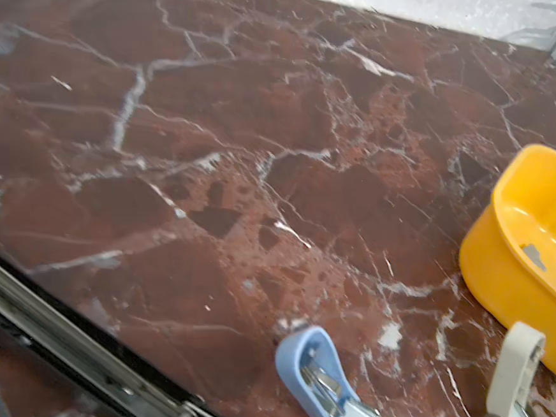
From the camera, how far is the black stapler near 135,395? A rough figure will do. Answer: 19 cm, roughly.
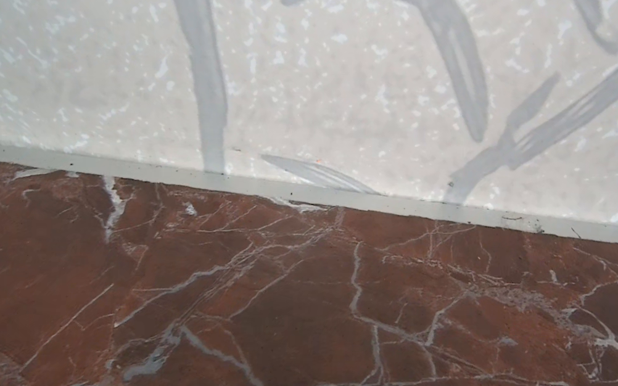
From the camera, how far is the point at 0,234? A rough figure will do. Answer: 28 cm, roughly.
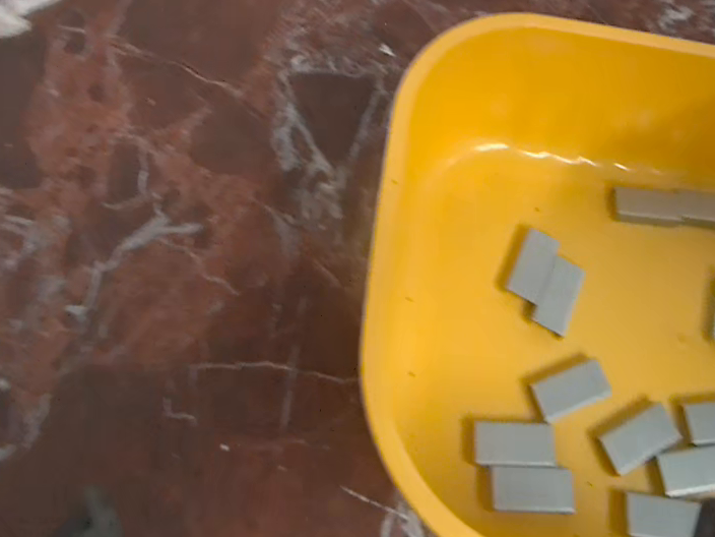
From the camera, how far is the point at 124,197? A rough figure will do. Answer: 27 cm, roughly.
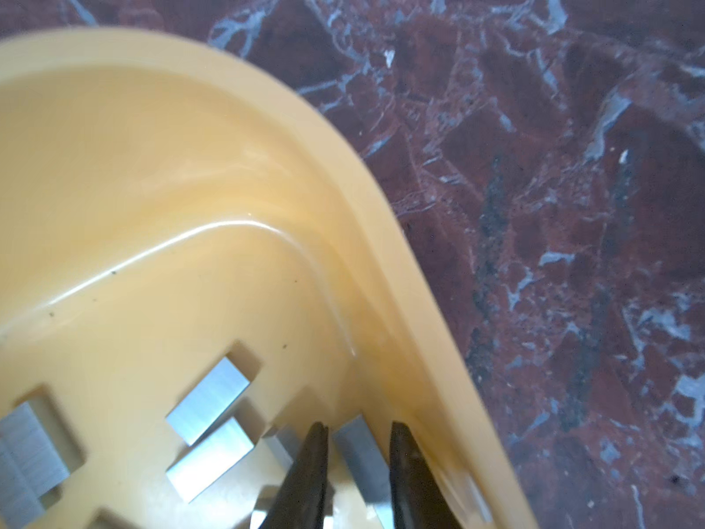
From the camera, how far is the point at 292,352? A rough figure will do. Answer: 11 cm, roughly.
